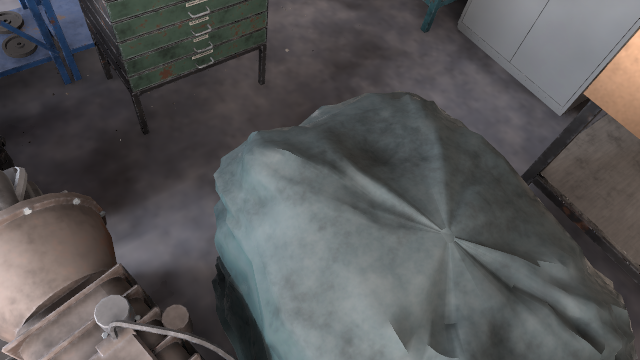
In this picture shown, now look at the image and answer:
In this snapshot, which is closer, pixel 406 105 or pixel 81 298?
pixel 81 298

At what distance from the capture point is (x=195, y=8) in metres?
1.922

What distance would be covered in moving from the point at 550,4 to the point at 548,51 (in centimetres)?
26.1

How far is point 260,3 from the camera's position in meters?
2.124

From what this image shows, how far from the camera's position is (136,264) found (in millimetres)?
1954

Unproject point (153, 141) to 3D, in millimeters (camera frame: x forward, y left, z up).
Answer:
(2296, 829, 192)

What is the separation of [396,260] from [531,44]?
2.315 meters

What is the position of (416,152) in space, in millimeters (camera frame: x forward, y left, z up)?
(1074, -225, 64)

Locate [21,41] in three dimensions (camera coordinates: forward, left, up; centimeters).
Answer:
(224.0, 145.0, 67.3)

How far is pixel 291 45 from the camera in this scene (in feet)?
9.174

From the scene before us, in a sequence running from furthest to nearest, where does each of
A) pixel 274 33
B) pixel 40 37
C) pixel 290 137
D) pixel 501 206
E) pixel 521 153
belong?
pixel 274 33 → pixel 521 153 → pixel 40 37 → pixel 290 137 → pixel 501 206

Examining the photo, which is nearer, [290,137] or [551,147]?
[290,137]

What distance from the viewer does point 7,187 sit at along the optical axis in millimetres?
1052

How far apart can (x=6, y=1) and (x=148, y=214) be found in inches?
66.73

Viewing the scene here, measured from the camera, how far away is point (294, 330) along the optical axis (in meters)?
0.864

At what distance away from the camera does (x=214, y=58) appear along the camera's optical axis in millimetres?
2207

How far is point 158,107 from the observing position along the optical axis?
241.3cm

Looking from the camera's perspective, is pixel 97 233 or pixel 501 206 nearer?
pixel 501 206

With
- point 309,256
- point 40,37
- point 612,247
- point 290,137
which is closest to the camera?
point 309,256

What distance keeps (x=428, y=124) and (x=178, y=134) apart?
1566 millimetres

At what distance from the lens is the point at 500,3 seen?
274.5cm

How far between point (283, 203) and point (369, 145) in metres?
0.276

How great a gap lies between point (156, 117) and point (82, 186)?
1.652 feet
